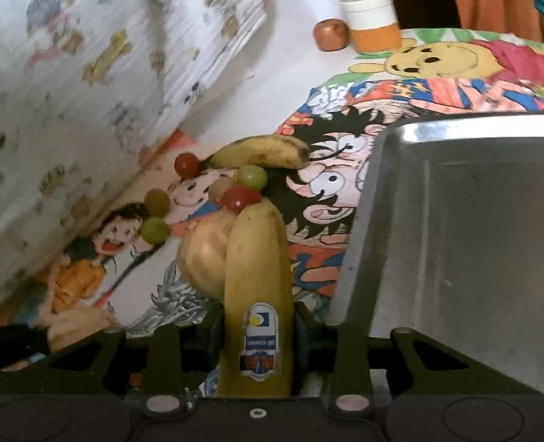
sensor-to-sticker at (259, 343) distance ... 0.11 m
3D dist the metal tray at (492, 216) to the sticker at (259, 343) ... 0.16 m
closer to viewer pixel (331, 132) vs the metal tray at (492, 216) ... the metal tray at (492, 216)
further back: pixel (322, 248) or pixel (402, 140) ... pixel (402, 140)
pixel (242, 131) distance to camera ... 0.39 m
